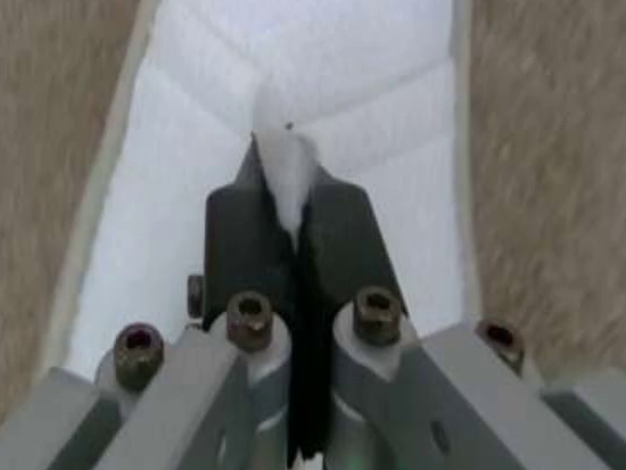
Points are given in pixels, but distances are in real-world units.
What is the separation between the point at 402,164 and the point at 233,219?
0.205ft

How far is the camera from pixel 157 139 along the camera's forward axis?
0.165 m

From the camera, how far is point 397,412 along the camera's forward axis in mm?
88

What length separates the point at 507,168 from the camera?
6.58 inches

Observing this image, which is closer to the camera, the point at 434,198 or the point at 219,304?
the point at 219,304

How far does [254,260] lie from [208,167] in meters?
0.060

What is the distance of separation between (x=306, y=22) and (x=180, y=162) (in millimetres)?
48

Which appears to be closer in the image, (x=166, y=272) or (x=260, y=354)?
(x=260, y=354)

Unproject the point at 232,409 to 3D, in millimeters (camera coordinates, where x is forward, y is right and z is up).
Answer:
(80, -12, -18)

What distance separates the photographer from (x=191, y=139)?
0.528 ft

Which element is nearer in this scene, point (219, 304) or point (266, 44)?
point (219, 304)

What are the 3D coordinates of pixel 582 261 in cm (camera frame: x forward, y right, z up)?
(16.3, 7.1, -0.5)

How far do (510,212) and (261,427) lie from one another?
10.1 cm

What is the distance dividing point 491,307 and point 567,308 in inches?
0.75

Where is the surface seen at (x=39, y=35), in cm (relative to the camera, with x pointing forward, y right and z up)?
(18.0, -9.6, 5.2)

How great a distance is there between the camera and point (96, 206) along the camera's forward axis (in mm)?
169

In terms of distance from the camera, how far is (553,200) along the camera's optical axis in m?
0.165

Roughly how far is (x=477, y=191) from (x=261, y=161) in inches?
2.77

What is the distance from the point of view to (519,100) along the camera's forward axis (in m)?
0.170

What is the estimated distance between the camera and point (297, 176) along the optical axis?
121 mm

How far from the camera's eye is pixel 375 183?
157mm
